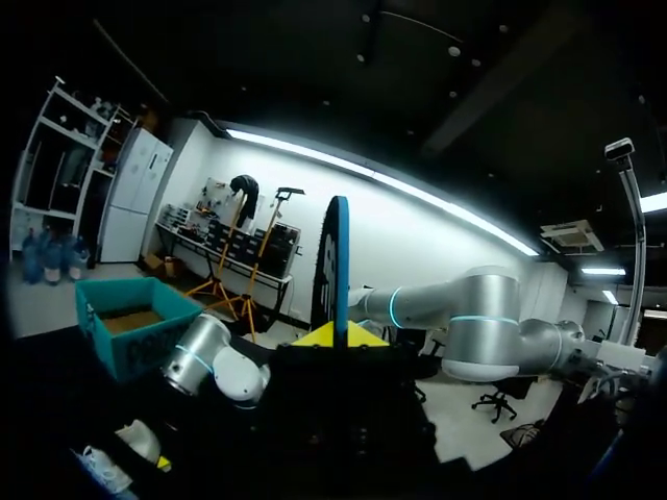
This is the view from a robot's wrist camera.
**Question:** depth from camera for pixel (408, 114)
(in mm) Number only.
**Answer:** 2459

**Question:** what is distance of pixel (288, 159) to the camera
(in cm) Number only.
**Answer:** 333.0

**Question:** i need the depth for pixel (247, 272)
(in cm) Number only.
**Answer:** 315.7

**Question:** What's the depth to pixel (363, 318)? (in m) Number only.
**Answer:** 0.554

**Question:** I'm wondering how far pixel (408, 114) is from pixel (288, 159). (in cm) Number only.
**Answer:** 198.7

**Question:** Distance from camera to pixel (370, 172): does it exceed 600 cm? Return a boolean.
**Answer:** false

